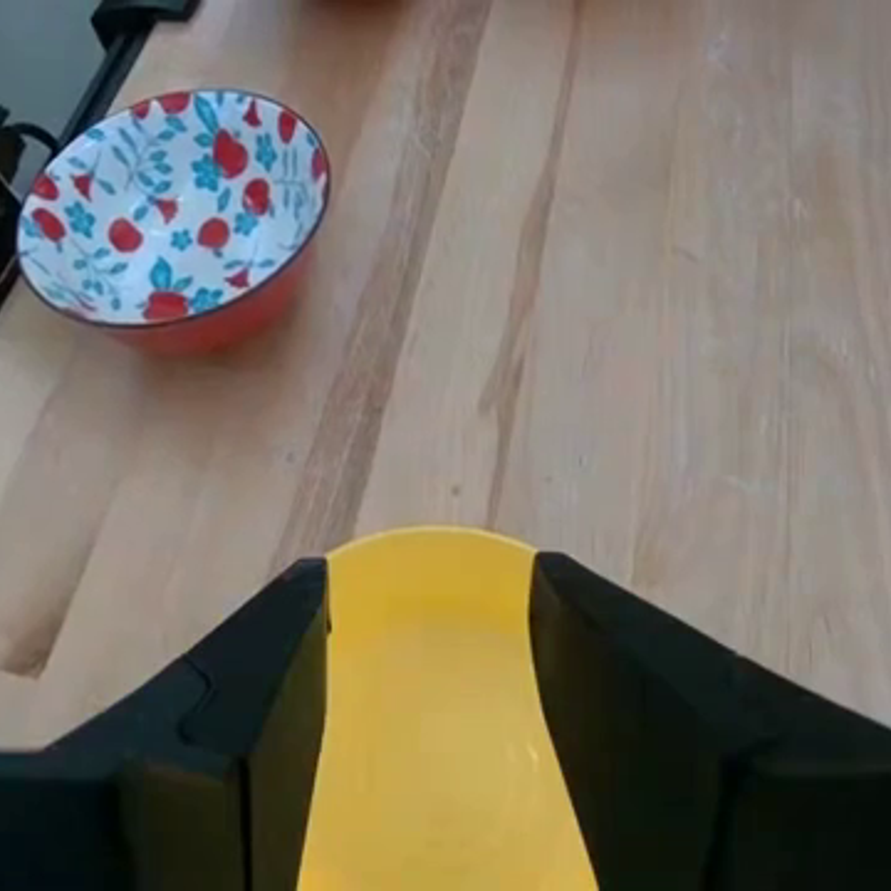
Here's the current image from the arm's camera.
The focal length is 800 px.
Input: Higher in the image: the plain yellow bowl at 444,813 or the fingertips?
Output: the fingertips
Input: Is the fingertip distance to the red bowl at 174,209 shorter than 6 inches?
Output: no
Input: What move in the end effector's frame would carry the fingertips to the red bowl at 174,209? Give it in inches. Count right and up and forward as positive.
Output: [-3.3, 1.3, 10.4]
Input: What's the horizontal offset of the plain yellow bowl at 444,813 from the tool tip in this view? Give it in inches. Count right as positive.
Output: 0.7
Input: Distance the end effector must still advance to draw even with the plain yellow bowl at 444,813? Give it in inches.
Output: 3.2
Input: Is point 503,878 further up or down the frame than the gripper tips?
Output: down
